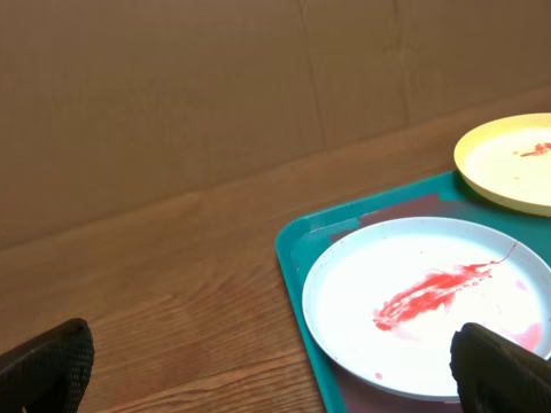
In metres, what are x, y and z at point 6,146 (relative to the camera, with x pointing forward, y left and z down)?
(0.561, 0.411, -0.092)

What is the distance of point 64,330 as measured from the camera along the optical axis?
0.083m

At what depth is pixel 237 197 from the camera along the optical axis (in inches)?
22.09

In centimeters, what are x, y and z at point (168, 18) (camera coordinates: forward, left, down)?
(52.0, 15.1, -26.3)

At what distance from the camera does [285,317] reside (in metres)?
0.330

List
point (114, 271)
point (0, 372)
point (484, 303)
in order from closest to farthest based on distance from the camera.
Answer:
point (0, 372) → point (484, 303) → point (114, 271)

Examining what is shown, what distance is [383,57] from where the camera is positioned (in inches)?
23.14

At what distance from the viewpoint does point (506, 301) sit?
28.0 centimetres

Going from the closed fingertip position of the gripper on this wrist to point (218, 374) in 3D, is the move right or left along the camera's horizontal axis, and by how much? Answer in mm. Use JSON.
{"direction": "left", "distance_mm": 44}

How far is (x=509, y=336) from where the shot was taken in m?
0.255

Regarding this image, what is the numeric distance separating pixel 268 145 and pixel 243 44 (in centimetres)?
15.8

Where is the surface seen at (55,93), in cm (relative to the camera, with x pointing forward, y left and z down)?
(54.0, 32.2, -16.6)

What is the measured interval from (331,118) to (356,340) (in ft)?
1.360

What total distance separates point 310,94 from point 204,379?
1.474ft

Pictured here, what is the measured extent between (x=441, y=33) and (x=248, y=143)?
351 mm

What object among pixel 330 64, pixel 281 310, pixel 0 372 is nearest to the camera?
pixel 0 372

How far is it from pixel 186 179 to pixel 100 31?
246 millimetres

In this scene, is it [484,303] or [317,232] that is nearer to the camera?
[484,303]

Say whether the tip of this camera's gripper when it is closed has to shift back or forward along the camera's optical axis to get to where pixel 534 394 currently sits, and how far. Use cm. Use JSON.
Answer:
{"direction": "back", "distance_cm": 2.8}

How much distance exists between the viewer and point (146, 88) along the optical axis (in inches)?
21.87

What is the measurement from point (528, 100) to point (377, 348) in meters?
0.548

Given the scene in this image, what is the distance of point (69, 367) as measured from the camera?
84mm

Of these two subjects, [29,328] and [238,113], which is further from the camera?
[238,113]

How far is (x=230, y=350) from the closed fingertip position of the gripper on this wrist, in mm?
239

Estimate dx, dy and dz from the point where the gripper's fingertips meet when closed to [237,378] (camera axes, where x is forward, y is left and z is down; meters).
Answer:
(0.193, 0.029, 0.099)

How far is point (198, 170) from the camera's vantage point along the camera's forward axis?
0.619 m

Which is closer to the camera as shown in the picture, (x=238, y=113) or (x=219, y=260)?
(x=219, y=260)
